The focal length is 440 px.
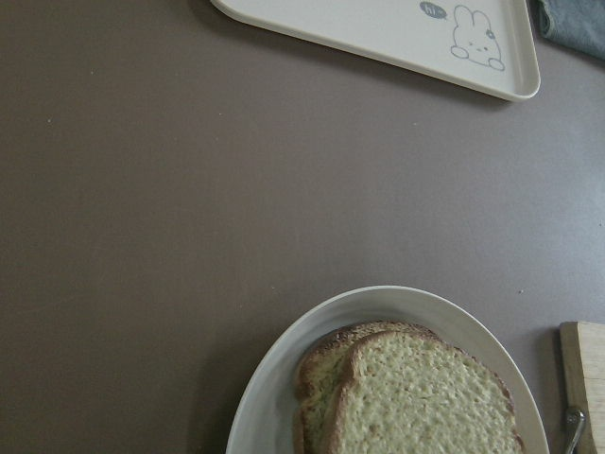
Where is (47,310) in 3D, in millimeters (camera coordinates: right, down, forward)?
(-127, 40, 218)

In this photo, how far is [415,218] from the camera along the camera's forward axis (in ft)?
1.041

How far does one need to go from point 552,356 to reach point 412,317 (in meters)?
0.135

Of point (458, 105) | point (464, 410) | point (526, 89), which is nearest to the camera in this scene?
point (464, 410)

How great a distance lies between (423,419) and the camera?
221mm

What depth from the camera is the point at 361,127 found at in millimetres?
323

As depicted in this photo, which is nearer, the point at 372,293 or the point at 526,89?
the point at 372,293

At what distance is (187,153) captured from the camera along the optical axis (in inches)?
10.54

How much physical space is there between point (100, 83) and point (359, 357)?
0.709ft

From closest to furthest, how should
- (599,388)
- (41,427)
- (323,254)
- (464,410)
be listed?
(41,427), (464,410), (323,254), (599,388)

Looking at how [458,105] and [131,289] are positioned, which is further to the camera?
[458,105]

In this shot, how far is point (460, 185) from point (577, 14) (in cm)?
28.2

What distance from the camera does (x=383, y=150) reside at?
324mm

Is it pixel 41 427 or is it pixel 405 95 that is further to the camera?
pixel 405 95

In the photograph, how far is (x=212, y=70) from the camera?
291mm

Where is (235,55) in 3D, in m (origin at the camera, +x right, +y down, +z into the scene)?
(-0.046, -0.119, 0.301)

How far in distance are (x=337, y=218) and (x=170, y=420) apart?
155mm

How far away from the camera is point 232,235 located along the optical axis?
10.36 inches

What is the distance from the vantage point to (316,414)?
229 millimetres

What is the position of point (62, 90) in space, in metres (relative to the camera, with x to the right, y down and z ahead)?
(-0.138, -0.080, 0.251)

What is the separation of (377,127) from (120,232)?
19.5cm

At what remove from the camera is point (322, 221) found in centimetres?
28.9

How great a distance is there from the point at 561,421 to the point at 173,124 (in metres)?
0.335
